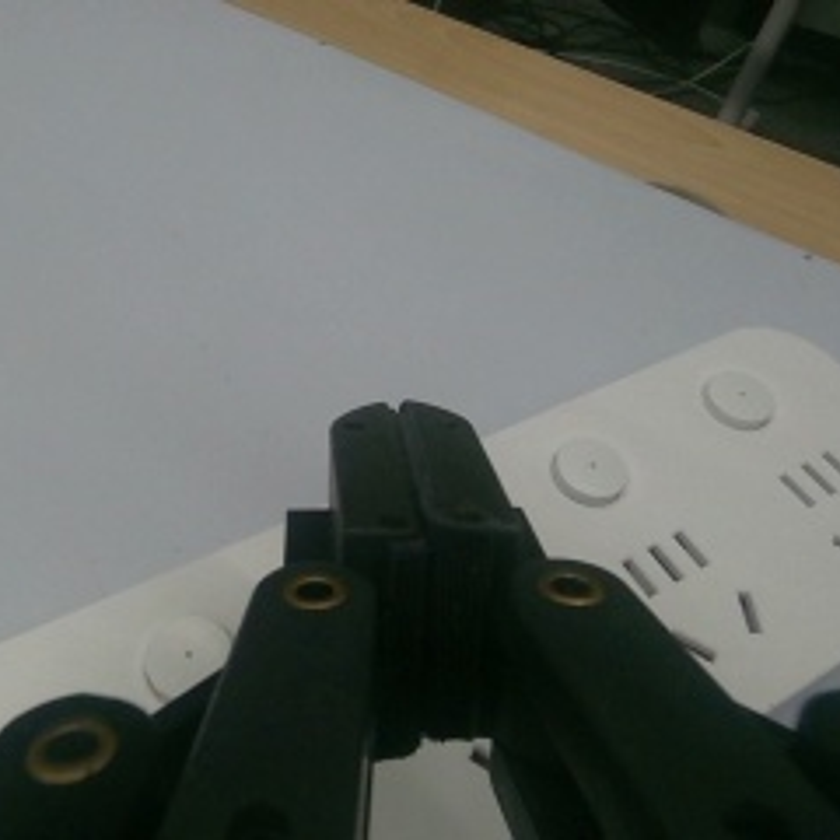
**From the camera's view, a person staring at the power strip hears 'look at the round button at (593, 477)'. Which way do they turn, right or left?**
left

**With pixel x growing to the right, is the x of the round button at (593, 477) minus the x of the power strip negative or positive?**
negative

